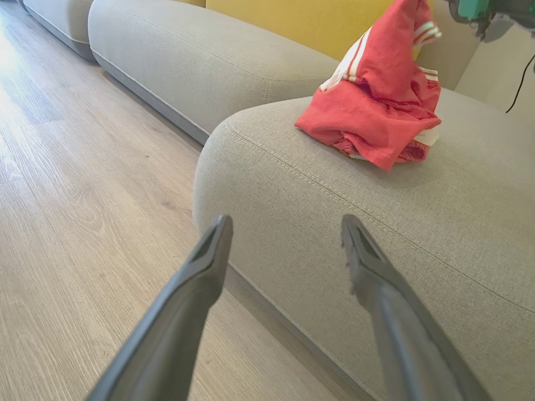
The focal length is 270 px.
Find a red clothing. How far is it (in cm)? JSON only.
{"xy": [380, 118], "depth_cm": 32.0}
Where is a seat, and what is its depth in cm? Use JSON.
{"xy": [385, 232], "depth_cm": 31.1}
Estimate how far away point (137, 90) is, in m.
1.099
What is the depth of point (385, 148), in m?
0.322
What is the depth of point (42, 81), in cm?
114.1
